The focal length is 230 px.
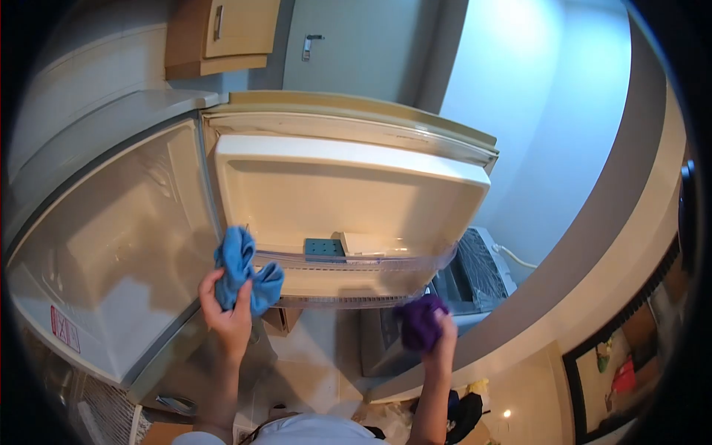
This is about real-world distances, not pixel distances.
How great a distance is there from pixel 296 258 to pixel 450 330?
0.990ft

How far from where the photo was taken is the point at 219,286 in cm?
24.3

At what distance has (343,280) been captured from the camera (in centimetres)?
54.3

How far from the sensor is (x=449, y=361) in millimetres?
312

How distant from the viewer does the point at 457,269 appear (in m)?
0.80

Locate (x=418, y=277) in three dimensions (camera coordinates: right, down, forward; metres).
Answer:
(0.183, 0.156, 0.576)

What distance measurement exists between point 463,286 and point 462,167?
0.56 meters

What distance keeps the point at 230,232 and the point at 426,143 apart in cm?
31.6

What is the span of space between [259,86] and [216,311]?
1.14m

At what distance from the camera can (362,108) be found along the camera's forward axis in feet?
1.03

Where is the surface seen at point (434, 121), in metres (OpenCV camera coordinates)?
(0.145, -0.166, 0.344)

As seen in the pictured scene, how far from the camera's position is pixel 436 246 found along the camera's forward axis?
0.47 meters

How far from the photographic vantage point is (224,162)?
0.26 metres

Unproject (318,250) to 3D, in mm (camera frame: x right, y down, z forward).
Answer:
(-58, 58, 414)

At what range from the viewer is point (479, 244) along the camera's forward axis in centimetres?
88.6

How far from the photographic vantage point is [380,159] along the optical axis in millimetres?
318

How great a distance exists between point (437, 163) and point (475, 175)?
0.250 feet
